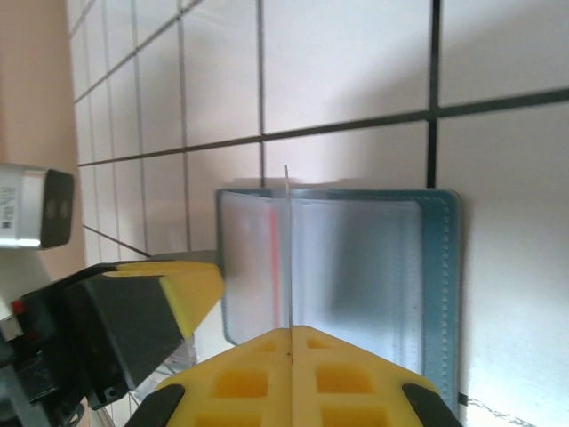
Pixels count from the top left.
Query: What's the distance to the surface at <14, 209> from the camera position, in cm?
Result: 16.7 centimeters
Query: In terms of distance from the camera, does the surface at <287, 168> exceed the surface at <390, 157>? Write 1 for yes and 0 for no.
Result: 1
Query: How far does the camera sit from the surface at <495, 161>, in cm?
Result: 10.8 centimeters
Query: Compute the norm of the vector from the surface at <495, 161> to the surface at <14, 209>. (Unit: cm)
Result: 20.4 centimeters
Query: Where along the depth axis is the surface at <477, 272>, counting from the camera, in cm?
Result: 11.4 centimeters
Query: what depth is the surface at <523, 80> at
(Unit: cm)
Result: 10.1 centimeters
